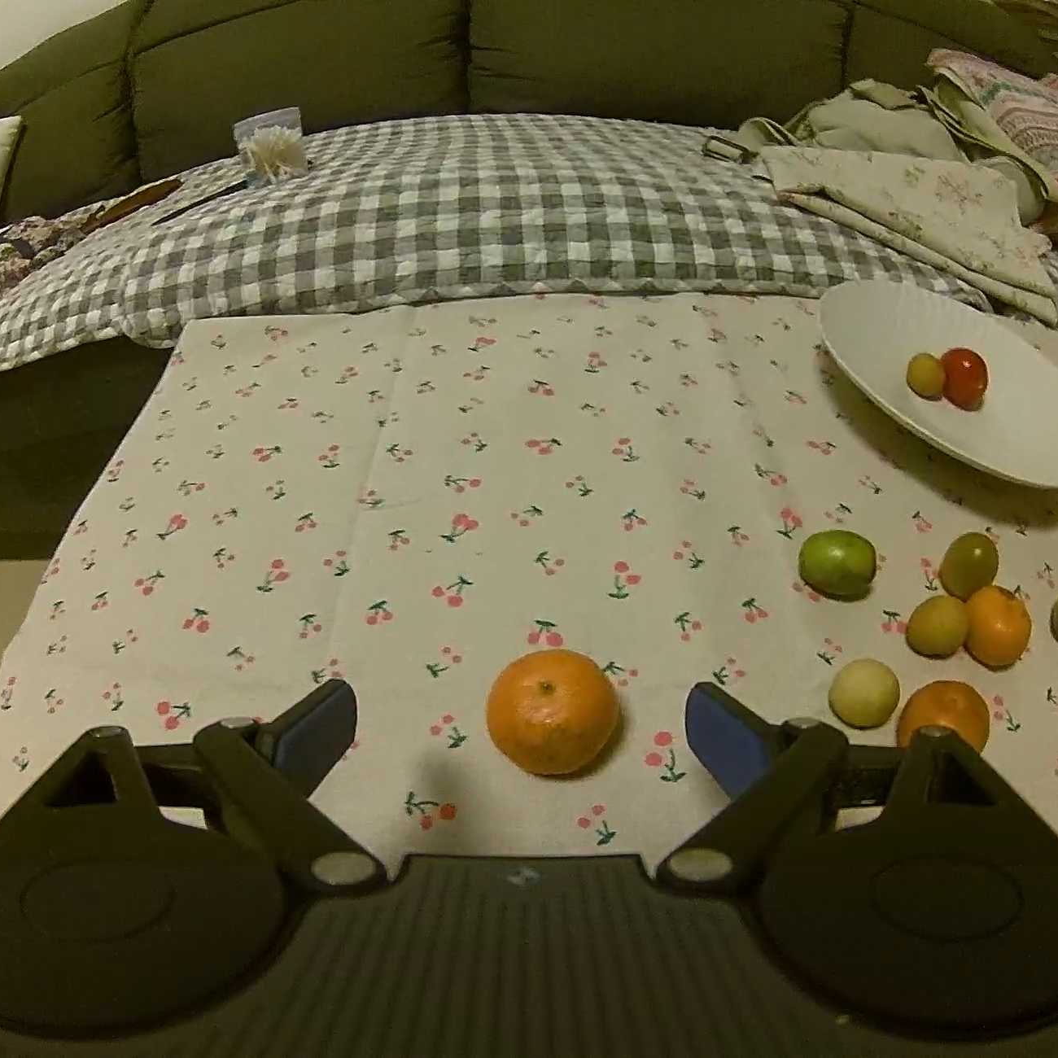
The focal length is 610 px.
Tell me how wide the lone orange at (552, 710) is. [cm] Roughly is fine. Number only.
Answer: 4
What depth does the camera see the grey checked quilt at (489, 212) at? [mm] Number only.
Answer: 393
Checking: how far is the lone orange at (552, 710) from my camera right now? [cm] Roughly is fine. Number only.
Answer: 18
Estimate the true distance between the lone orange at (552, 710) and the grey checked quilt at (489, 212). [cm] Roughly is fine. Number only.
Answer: 36
